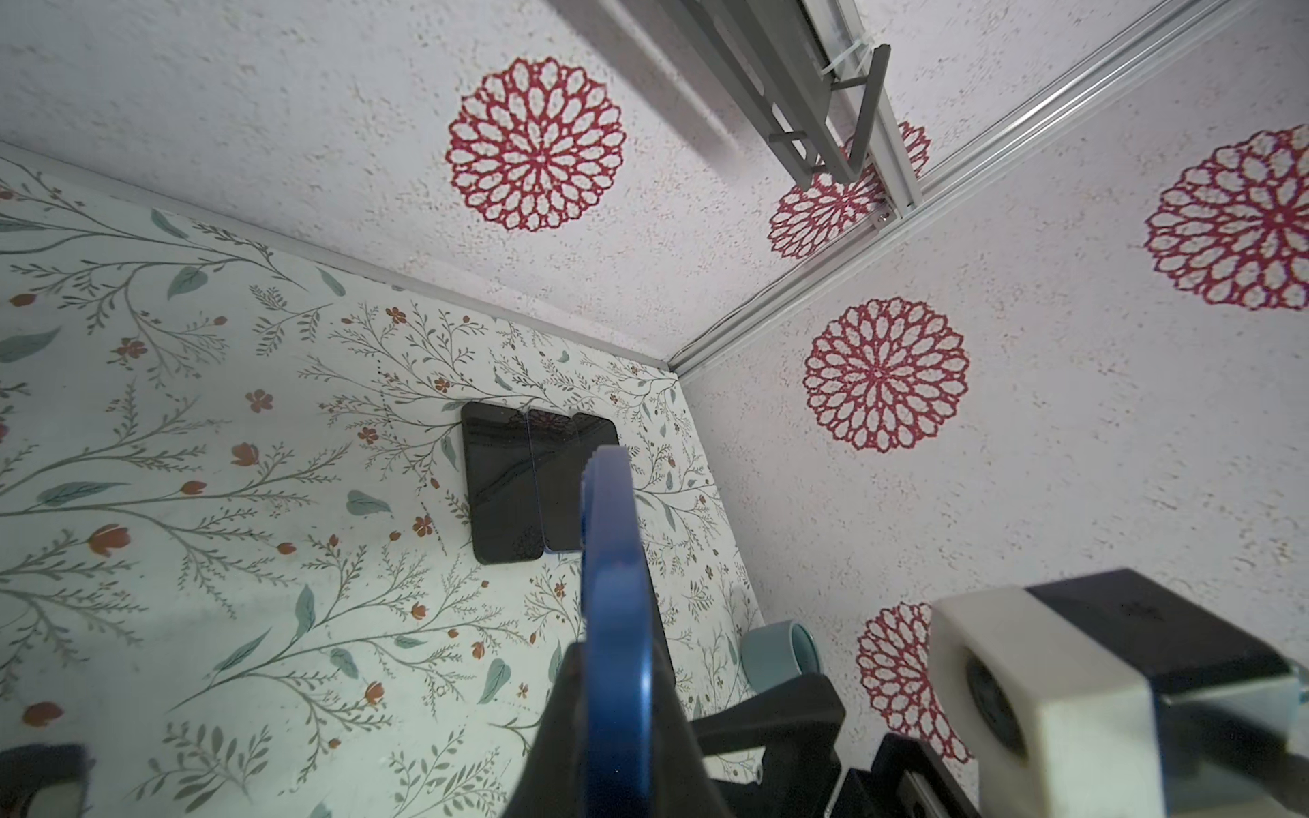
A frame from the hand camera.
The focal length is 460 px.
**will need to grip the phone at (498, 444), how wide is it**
66 mm.

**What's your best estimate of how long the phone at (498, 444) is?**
141 mm.

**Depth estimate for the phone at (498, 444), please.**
436 mm.

